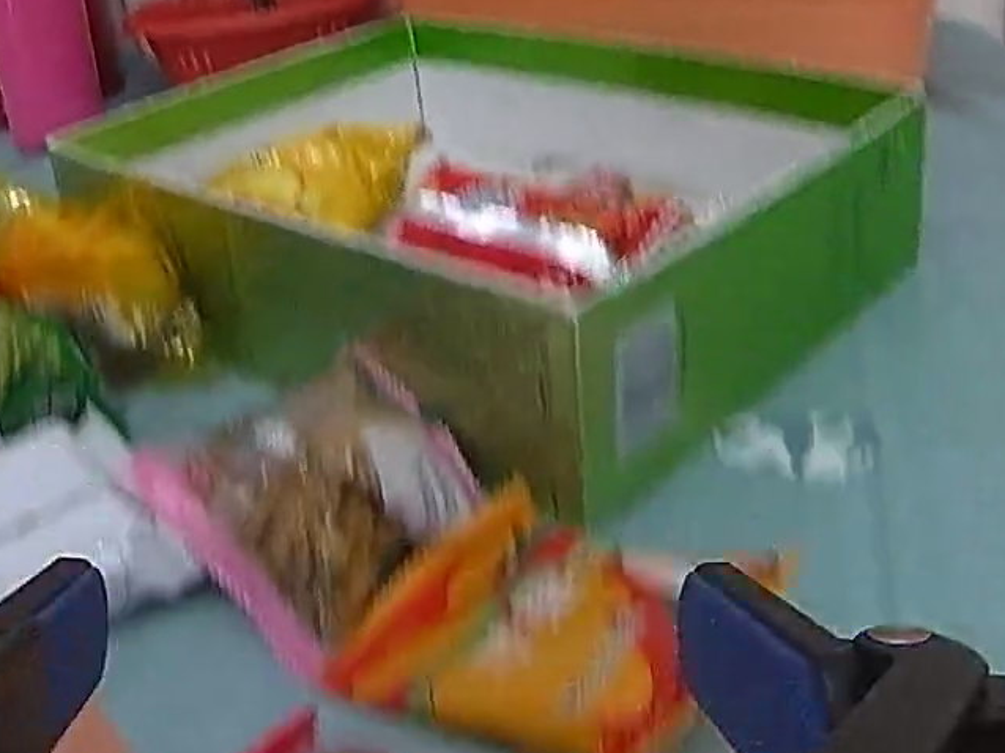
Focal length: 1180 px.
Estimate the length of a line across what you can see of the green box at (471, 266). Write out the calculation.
True span ~ 23.4 cm
Edge pixels: (159, 226), (851, 316)
Span in the image = sqrt((851 - 159)**2 + (316 - 226)**2) = 698 px
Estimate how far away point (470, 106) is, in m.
0.56
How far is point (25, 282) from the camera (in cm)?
39.4
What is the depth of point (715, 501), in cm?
30.4
